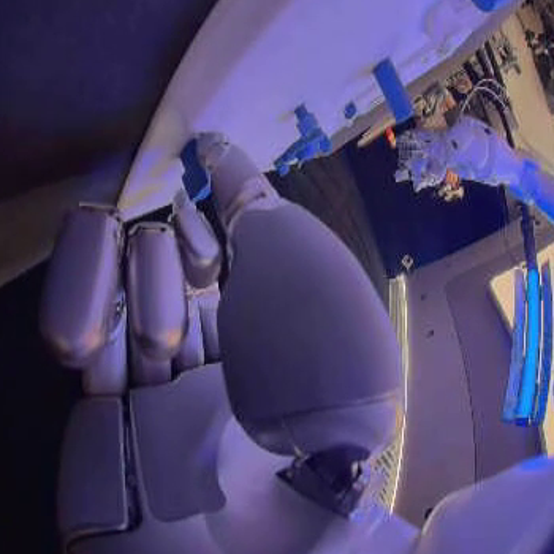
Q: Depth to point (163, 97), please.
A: Roughly 63 mm.
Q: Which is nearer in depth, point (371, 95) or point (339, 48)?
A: Point (339, 48).
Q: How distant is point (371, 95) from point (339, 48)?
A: Roughly 179 mm.
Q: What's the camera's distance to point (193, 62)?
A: Roughly 53 mm.
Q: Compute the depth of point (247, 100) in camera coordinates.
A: Roughly 75 mm.
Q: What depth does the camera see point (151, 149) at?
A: Roughly 84 mm.
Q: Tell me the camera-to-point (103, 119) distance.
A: Roughly 52 mm.
